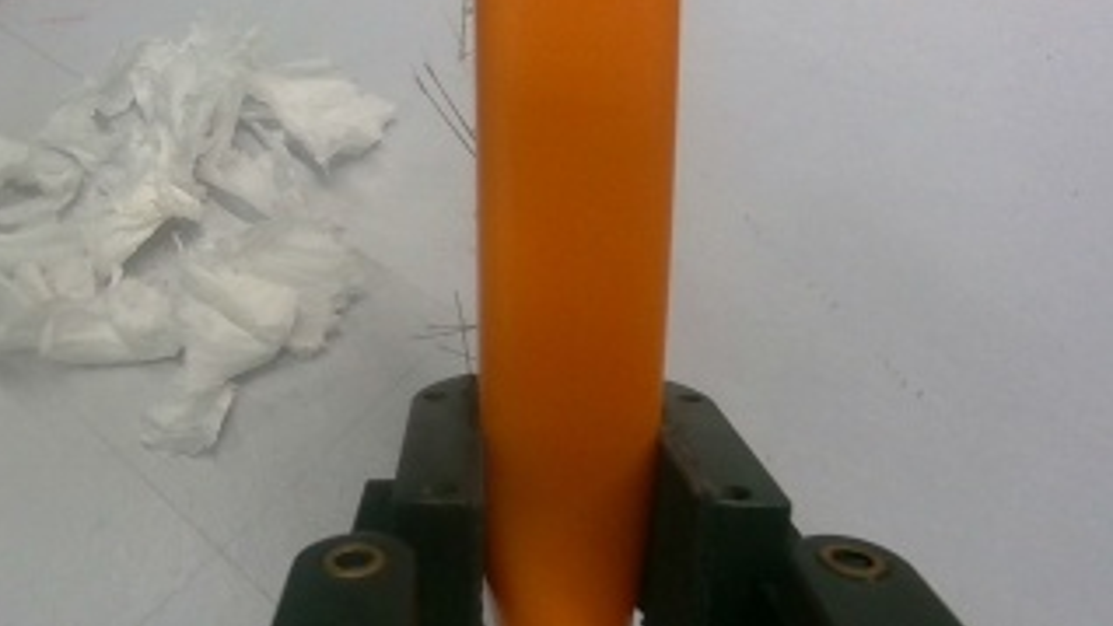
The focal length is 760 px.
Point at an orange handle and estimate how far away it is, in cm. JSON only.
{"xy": [579, 36], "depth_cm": 7.9}
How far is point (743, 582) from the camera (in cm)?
7.6
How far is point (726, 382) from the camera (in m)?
0.206
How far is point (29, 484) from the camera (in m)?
0.198
